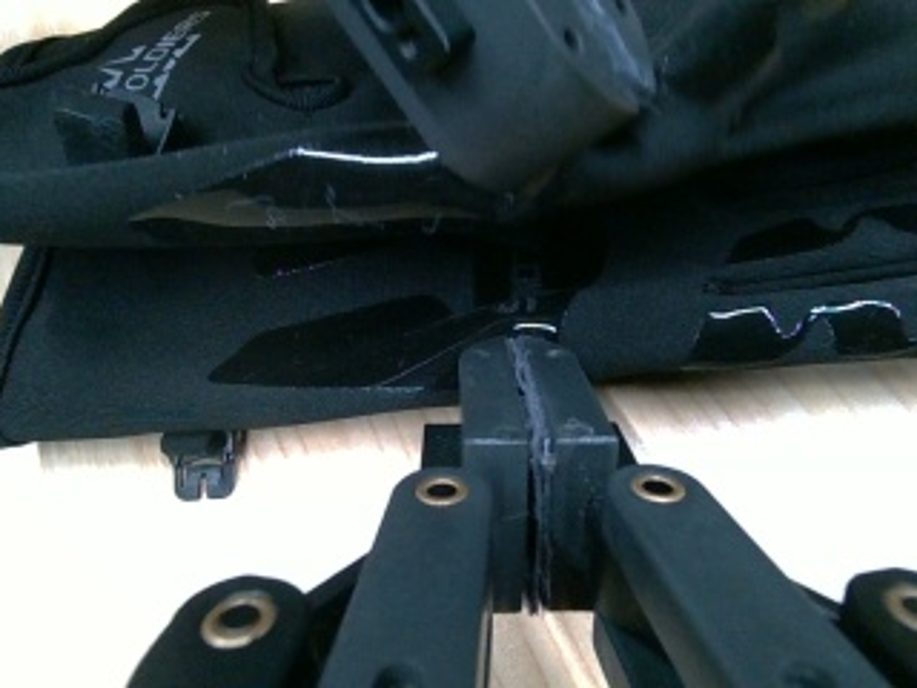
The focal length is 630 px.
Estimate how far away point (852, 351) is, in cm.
10.2
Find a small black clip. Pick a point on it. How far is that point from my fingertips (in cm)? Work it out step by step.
Where the fingertips would meet: at (509, 380), depth ≈ 11.2 cm
Small black clip: at (202, 462), depth ≈ 12.7 cm
Forward = object depth - fingertip depth = 12.7 - 11.2 = 1.5 cm
Right of the fingertips ≈ -6.2 cm
Down from the fingertips ≈ 1.8 cm
Straight-line distance = √(forward² + right² + down²) = √(1.5² + (-6.2)² + 1.8²) = 6.6 cm
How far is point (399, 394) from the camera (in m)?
0.11
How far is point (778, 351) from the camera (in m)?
0.10
